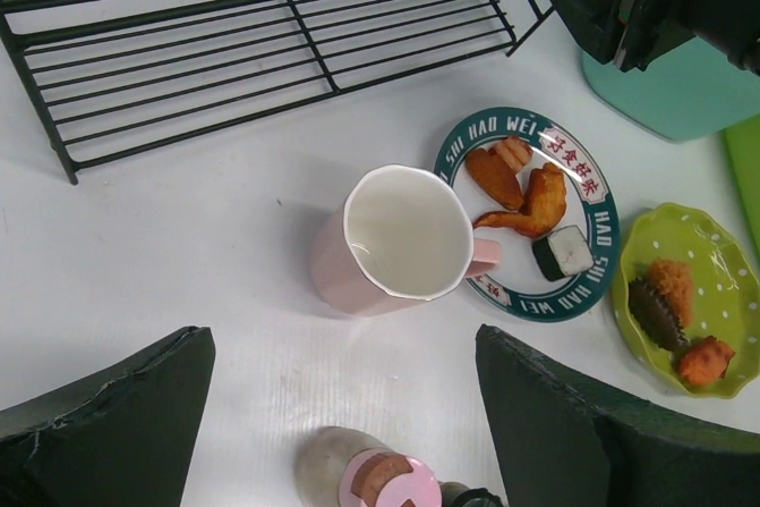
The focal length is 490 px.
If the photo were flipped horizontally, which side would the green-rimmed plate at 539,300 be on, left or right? left
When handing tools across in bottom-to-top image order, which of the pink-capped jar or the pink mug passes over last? the pink mug
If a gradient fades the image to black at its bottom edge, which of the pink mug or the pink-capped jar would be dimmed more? the pink-capped jar
